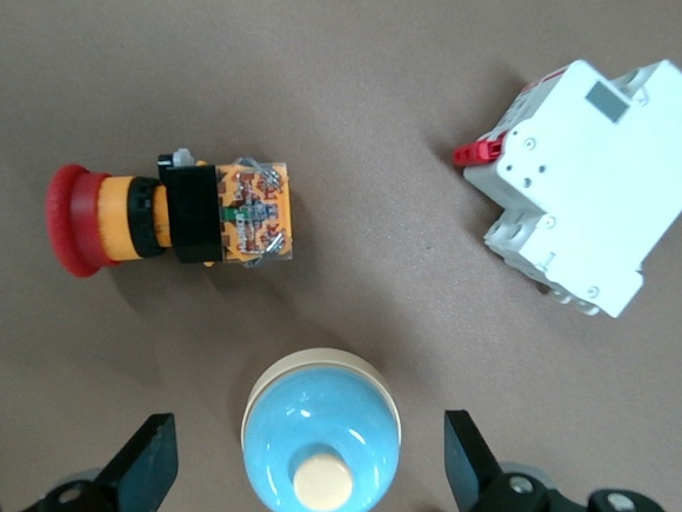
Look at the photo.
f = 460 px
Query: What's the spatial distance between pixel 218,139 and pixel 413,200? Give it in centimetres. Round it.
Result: 8 centimetres
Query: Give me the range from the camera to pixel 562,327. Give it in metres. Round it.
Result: 0.19 metres
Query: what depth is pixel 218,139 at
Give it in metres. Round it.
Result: 0.17 metres
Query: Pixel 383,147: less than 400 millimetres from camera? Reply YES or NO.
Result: YES
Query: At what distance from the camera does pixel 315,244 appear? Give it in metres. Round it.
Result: 0.18 metres
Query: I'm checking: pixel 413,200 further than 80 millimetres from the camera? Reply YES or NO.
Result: YES
